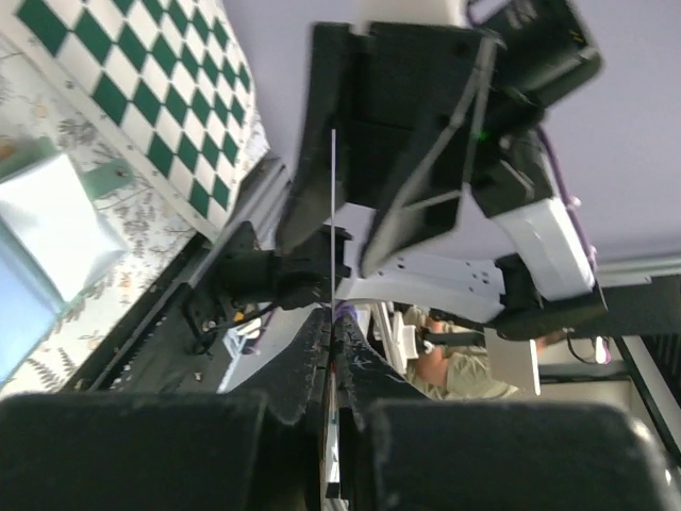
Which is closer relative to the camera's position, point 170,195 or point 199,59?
point 170,195

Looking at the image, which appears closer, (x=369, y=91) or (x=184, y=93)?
(x=369, y=91)

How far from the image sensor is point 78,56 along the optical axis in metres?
0.373

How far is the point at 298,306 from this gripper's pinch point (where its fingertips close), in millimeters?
363

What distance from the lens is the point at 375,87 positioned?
0.243m

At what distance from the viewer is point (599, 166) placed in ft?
2.399

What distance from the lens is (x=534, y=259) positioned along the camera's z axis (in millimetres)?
442

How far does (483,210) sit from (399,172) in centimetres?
17.1

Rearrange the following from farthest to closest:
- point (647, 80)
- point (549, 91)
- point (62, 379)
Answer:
point (647, 80), point (62, 379), point (549, 91)

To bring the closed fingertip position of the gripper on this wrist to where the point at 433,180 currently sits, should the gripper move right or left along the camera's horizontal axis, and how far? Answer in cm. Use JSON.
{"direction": "right", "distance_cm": 5.1}

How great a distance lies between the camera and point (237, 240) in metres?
0.589

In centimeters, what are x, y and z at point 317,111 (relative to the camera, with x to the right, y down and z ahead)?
(-1.2, -7.4, 23.4)

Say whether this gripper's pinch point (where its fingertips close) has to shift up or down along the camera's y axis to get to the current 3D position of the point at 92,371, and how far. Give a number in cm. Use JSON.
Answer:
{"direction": "down", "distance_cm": 7.0}

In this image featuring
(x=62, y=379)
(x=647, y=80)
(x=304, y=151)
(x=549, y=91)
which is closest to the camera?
(x=304, y=151)

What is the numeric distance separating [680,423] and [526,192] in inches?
202.67

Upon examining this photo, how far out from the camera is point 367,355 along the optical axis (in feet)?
0.334

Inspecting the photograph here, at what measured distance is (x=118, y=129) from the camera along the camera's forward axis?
410mm

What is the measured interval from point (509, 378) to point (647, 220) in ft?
1.744

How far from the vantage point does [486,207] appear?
0.355 m

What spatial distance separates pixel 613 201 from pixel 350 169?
66.8 cm

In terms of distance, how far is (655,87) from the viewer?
0.652 meters

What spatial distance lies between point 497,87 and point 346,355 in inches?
9.71

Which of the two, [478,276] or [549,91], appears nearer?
[549,91]

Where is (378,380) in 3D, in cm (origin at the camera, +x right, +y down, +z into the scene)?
(0.7, 2.4, 8.6)

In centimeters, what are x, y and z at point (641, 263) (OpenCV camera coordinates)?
(53.5, 1.4, 81.1)

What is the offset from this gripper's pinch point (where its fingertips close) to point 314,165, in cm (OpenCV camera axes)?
(-1.0, -6.5, 7.7)

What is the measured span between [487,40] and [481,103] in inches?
1.19
